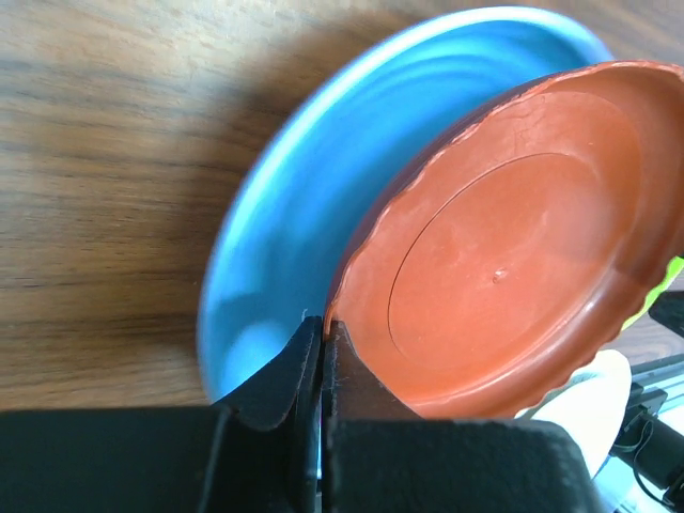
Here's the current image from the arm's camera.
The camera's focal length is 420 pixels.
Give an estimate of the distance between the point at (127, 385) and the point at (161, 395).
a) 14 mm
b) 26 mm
a)
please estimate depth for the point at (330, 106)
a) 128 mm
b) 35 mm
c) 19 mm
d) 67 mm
a)
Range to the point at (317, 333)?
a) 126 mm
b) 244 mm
a)
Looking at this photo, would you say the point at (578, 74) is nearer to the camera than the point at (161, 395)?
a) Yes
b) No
a)
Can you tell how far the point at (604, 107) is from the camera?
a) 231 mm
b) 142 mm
b)
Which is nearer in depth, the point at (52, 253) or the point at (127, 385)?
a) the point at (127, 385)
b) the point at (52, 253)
b)
